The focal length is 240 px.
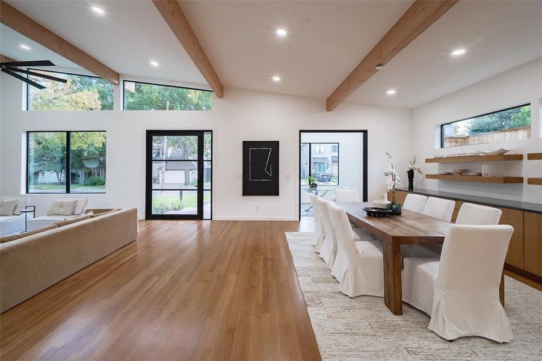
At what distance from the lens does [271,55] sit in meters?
3.95

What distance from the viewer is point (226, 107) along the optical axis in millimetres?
6078

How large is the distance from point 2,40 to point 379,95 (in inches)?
308

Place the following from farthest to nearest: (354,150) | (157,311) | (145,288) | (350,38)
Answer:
(354,150), (350,38), (145,288), (157,311)

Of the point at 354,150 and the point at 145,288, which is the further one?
the point at 354,150

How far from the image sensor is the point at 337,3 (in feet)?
8.46

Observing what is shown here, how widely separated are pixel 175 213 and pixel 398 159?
229 inches

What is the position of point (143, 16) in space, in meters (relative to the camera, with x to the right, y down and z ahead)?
(-1.80, -2.32, 3.41)

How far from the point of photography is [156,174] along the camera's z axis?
6.17 m

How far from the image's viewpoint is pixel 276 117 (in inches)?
239

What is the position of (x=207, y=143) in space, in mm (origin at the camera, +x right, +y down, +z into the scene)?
(-1617, -947, 6172)

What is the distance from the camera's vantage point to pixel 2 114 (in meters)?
6.13

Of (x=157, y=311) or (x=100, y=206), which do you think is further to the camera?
(x=100, y=206)

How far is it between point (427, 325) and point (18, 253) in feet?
11.7

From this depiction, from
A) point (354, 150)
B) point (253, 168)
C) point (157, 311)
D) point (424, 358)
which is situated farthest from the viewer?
point (354, 150)

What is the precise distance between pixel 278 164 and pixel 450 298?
4.65 meters

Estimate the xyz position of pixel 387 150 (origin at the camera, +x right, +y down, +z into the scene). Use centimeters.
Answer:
(295, -75, 609)

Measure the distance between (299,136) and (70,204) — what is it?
5.33 m

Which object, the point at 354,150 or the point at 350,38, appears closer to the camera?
the point at 350,38

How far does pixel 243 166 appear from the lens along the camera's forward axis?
6.05 meters

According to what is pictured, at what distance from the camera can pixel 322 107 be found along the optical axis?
6086mm

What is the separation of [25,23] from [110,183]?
3487 mm

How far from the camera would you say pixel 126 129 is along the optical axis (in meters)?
6.14
